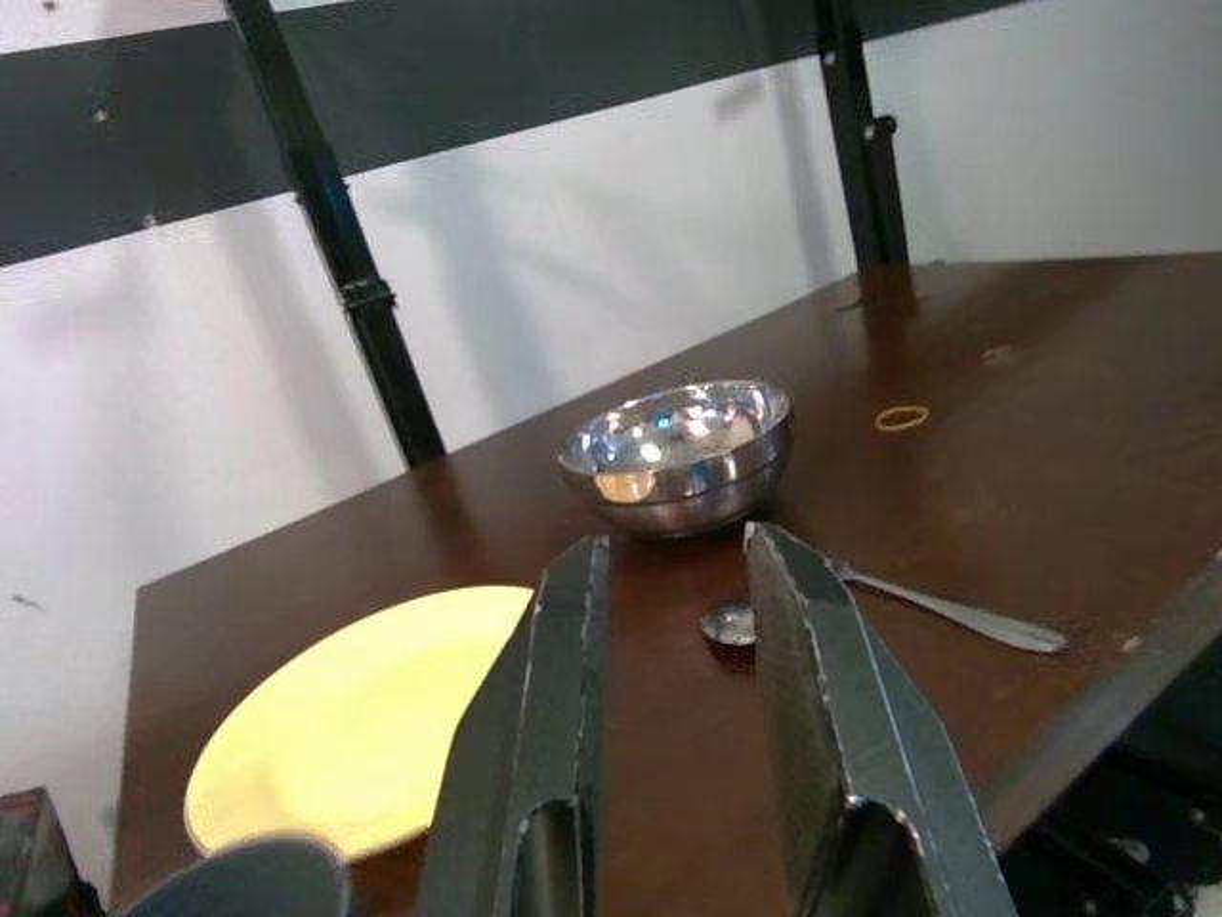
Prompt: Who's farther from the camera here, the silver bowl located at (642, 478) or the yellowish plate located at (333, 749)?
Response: That would be the silver bowl.

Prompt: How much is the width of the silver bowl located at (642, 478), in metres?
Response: 0.138 metres

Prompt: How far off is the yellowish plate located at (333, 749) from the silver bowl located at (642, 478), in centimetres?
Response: Roughly 22.2 centimetres in a straight line.

